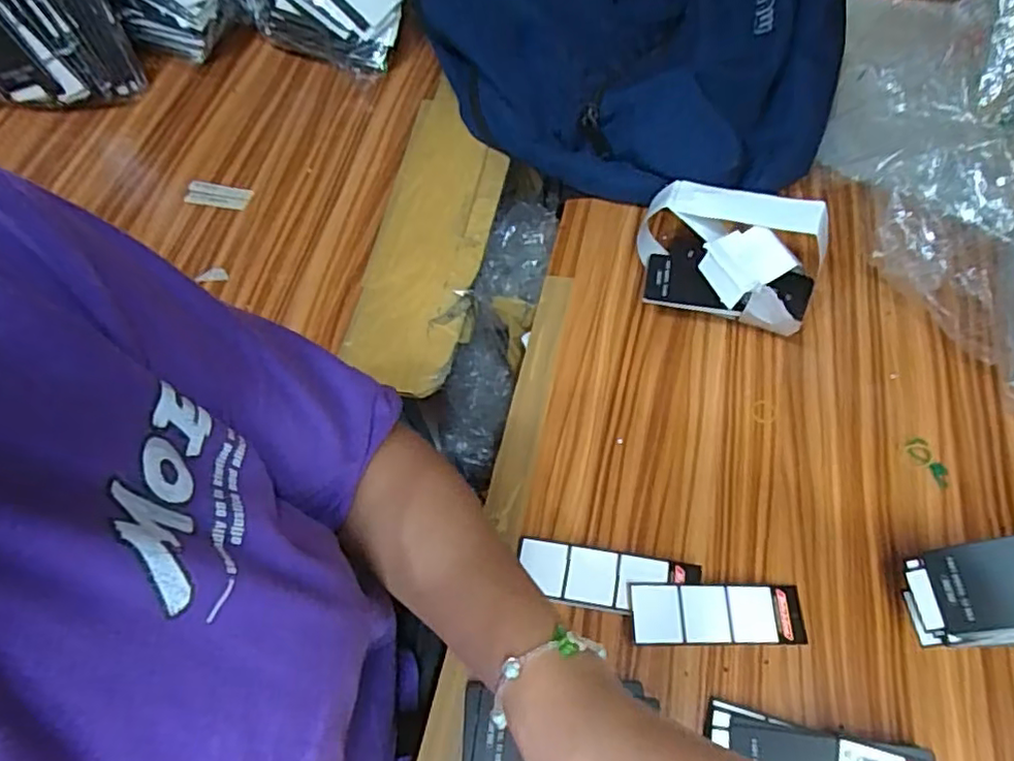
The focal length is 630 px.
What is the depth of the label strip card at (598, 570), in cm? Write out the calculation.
Edge pixels: (518, 550), (700, 580)
Real size ≈ 11.9 cm
Size in pixels = √((700 − 518)² + (580 − 550)²) = 184 px
Distance from the camera = focal length × real size ÷ size in pixels = 630 × 11.9 ÷ 184 = 40.7 cm
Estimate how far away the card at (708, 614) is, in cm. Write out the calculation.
Edge pixels: (631, 614), (802, 614)
Real size ≈ 10.9 cm
Size in pixels = 802 − 631 = 171 px
Distance from the camera = focal length × real size ÷ size in pixels = 630 × 10.9 ÷ 171 = 40.2 cm
